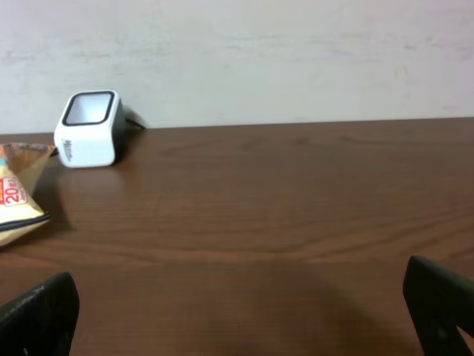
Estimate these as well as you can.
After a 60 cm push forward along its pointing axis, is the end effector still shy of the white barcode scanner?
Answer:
Nope.
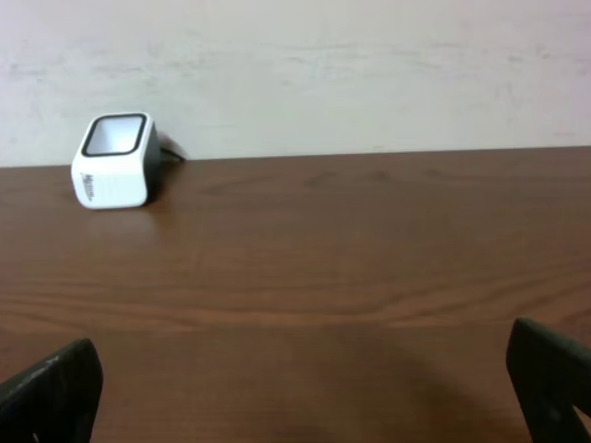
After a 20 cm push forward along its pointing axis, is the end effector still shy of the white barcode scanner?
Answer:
Yep.
